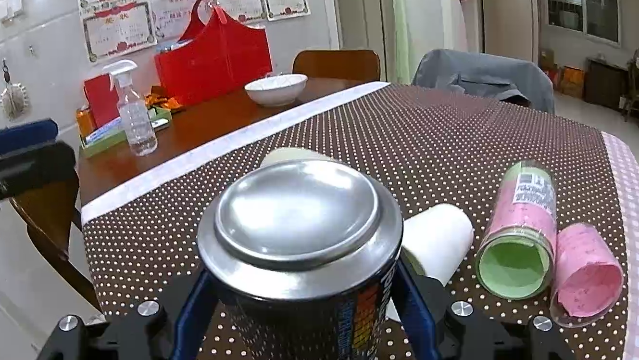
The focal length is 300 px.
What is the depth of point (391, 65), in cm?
237.7
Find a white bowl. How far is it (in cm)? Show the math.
Location: (276, 90)
Endpoints: (248, 95), (304, 87)
Size in the image = √((304 − 248)² + (95 − 87)²) = 57 px
Physical size ≈ 14.4 cm
Distance from the camera = focal length × physical size / size in the image = 300 × 14.4 / 57 = 75.8 cm
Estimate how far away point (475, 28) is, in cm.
264.4
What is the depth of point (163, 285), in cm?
24.9
